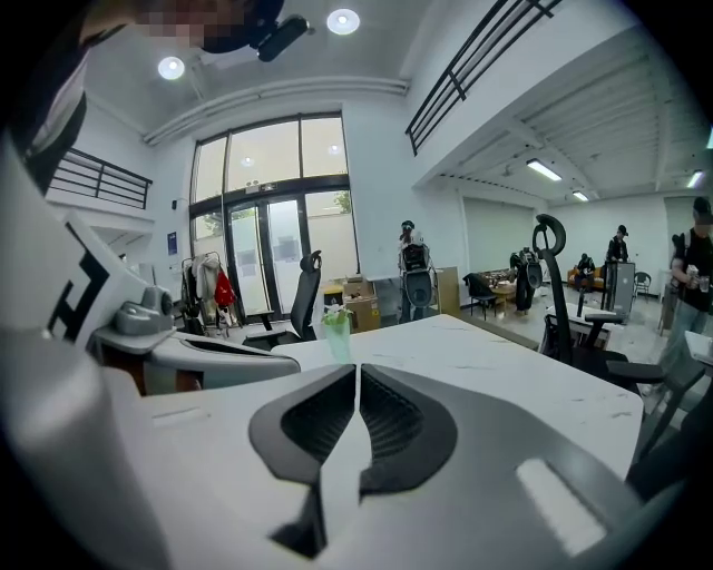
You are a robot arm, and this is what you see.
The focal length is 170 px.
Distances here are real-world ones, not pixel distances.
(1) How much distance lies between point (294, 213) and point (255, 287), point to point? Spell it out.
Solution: five feet
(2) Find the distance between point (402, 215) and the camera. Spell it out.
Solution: nine feet
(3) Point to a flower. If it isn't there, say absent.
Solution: (337, 316)
